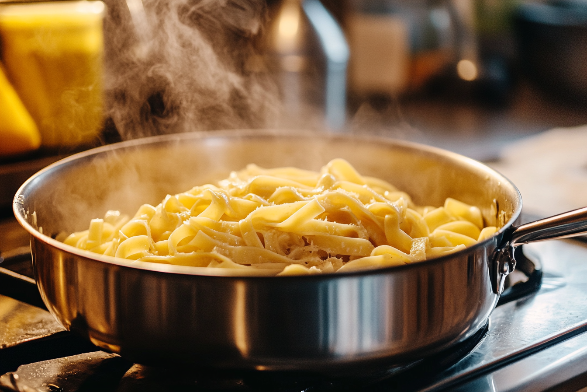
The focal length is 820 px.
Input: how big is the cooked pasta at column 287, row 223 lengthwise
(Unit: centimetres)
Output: Maybe 22.1 cm.
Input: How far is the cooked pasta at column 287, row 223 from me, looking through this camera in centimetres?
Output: 40.0 cm, roughly.
